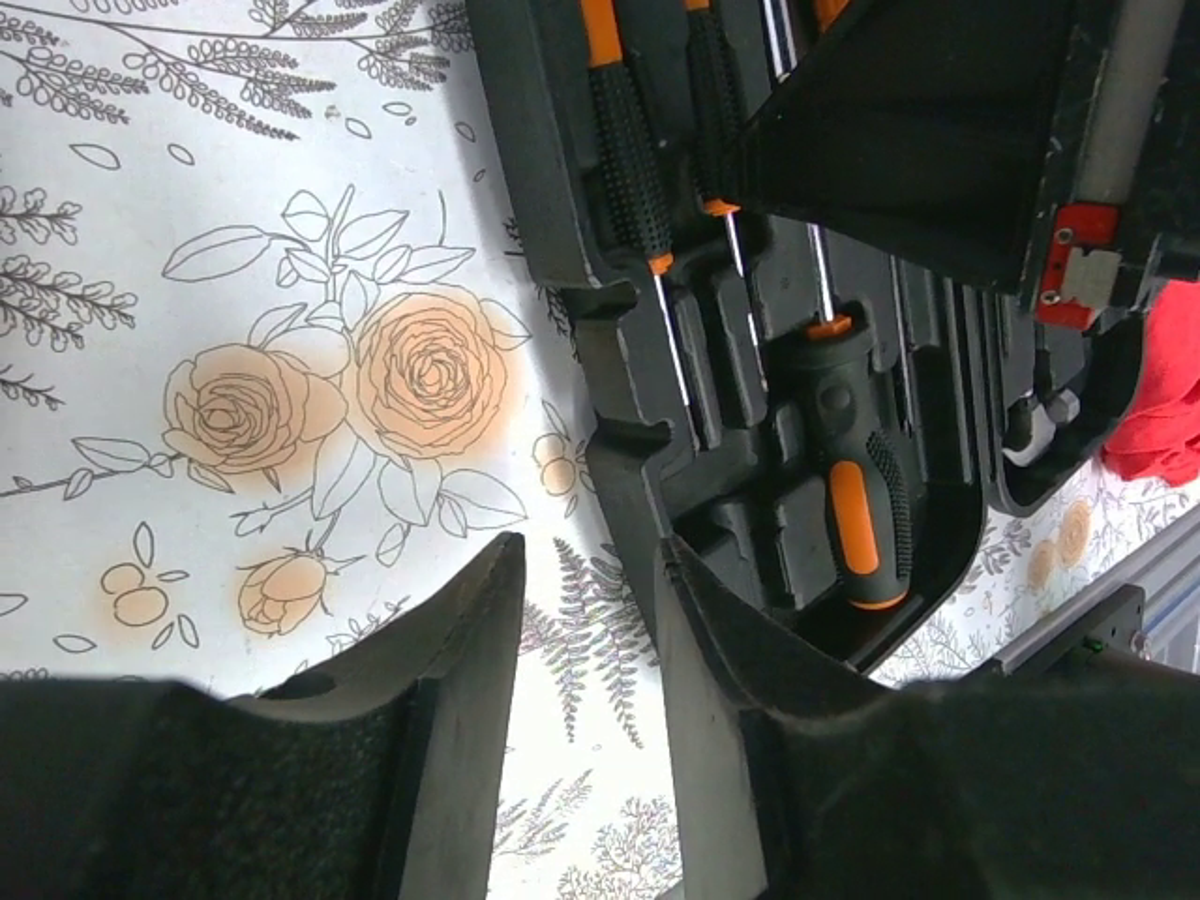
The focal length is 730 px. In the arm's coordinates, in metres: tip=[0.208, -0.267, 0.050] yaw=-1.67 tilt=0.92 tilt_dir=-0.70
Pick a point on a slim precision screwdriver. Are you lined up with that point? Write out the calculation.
Slim precision screwdriver: pixel (634, 192)
Where the gripper would land if lowered vertically: (488, 513)
Error right in the image ≈ 0.023 m
Error up in the image ≈ 0.075 m
Image right, in the arm's axes = (cos(yaw), sin(yaw)) = (cos(-1.67), sin(-1.67)) = (-0.099, -0.995)
Image up, in the arm's axes = (-sin(yaw), cos(yaw)) = (0.995, -0.099)
Move = error right × image right + error up × image up = 0.023 × (-0.099, -0.995) + 0.075 × (0.995, -0.099) = (0.072, -0.030) m
New position = tip + move = (0.208, -0.267) + (0.072, -0.030) = (0.280, -0.297) m
Length of the move = √(0.072² + (-0.030)²) = 0.078 m
Lined up (within 0.02 m)? 0.078 ≥ 0.02, so no
